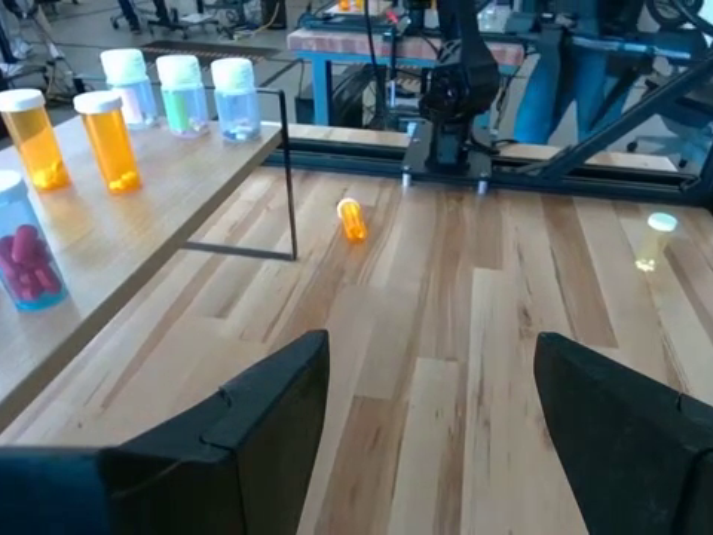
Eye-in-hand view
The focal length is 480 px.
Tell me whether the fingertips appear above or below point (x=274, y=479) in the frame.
above
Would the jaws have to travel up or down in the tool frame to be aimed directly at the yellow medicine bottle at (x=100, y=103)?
up
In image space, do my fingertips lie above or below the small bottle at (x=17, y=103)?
below
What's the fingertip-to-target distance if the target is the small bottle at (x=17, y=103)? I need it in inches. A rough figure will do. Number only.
13
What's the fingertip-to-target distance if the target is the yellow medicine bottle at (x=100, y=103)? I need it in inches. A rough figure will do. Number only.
12
